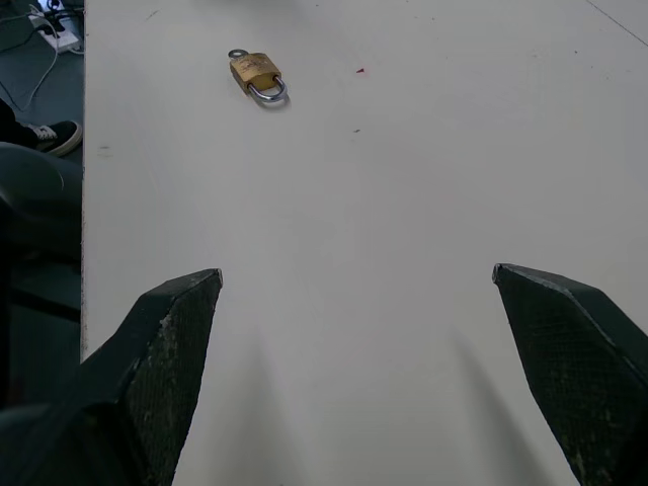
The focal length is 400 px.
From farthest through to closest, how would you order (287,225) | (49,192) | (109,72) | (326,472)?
(49,192), (109,72), (287,225), (326,472)

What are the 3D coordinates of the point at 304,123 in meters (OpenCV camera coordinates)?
(-0.008, -0.064, 0.214)

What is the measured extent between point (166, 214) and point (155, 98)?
8.4 cm

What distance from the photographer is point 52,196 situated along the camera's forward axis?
343mm

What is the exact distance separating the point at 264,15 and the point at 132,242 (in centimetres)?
18.6

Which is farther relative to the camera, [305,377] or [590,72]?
[590,72]

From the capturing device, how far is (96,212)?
18.4 cm

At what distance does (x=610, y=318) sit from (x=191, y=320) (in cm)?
7.7

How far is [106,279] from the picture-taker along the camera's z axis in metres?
0.16

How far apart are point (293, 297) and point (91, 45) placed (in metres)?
0.22

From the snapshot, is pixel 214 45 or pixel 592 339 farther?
pixel 214 45

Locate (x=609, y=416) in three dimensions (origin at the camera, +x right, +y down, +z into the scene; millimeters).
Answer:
(46, 28, 63)

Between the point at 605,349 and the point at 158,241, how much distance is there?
0.16 metres

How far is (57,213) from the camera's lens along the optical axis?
345mm

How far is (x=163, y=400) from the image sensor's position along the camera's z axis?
6.8 cm

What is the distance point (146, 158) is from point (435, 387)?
0.560 ft

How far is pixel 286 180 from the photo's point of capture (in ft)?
0.63

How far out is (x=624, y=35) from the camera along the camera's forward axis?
0.27m

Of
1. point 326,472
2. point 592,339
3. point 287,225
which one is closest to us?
point 592,339

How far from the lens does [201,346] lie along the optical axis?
8.8 centimetres

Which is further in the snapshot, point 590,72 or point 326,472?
point 590,72

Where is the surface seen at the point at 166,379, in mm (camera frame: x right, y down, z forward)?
(-26, 24, 69)

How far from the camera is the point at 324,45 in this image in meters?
0.25
